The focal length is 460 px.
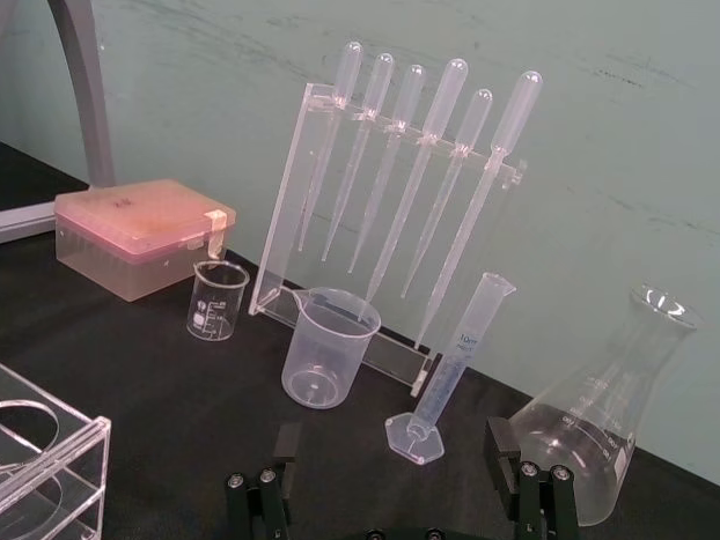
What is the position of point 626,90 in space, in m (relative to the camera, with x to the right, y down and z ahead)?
(0.307, -0.207, 0.517)

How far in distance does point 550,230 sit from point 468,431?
352 millimetres

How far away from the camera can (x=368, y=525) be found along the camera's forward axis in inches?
9.67

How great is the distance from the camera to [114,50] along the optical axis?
0.742 metres

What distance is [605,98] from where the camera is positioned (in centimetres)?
52.6

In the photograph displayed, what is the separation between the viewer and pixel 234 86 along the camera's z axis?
0.688 m

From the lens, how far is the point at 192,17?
0.677m

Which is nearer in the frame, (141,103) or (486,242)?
(486,242)

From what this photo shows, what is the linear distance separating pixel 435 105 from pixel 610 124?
0.341 meters

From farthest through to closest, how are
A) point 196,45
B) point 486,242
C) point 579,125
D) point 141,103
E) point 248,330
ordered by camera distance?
point 141,103 > point 196,45 > point 486,242 > point 579,125 > point 248,330

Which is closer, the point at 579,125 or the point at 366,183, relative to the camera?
the point at 579,125

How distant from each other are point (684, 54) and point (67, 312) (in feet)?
2.098

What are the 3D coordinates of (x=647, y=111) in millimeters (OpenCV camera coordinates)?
(330, -182, 515)

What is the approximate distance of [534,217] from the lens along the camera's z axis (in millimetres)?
594

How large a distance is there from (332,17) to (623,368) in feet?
1.826

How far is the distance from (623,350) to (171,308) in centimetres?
31.7

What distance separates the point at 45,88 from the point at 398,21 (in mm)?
667

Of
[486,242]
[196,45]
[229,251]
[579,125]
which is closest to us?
[229,251]

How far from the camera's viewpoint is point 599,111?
532mm

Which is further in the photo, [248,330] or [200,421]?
[248,330]

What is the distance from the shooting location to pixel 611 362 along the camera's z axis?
27.1cm

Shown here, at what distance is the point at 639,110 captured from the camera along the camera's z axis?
518mm

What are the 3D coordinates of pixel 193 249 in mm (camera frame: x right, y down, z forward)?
(-140, -18, 387)
